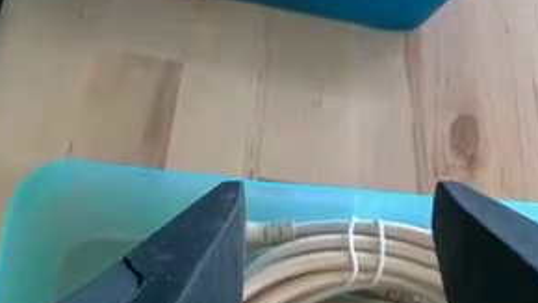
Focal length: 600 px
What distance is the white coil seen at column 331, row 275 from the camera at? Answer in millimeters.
Roughly 227 millimeters.
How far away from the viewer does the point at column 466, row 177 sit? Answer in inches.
12.5 inches.
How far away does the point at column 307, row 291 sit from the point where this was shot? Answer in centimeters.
22.6 centimeters, roughly.
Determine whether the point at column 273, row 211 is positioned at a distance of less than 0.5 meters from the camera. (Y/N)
Y
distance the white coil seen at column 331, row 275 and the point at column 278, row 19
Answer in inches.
roughly 6.4 inches
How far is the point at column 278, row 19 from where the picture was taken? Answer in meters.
0.335 meters, roughly.
